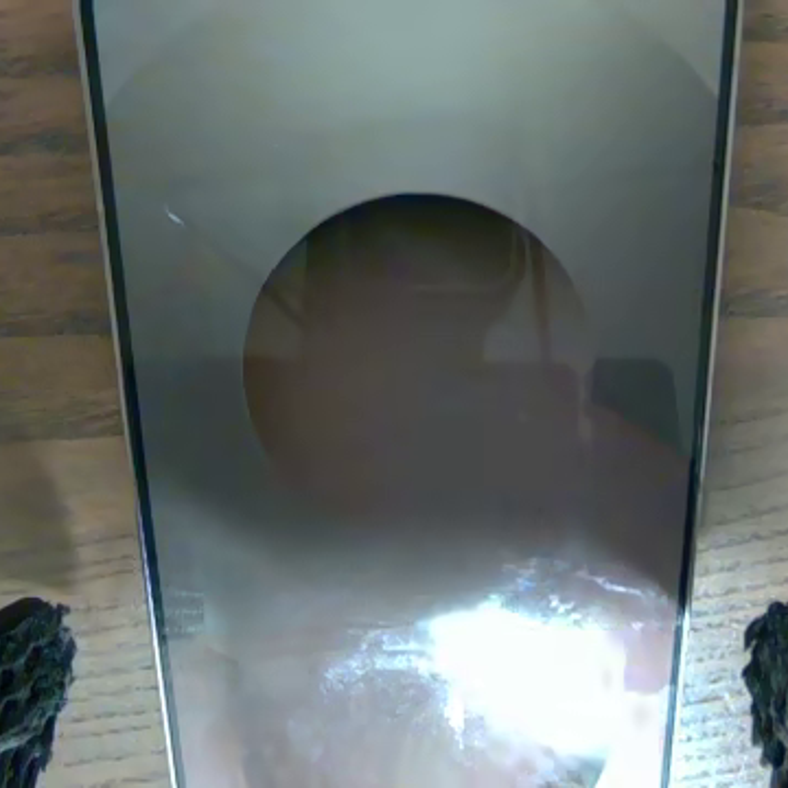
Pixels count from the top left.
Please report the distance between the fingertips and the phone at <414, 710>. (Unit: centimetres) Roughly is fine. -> 2
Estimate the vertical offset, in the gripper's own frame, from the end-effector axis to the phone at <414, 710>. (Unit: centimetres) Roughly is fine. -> down 2
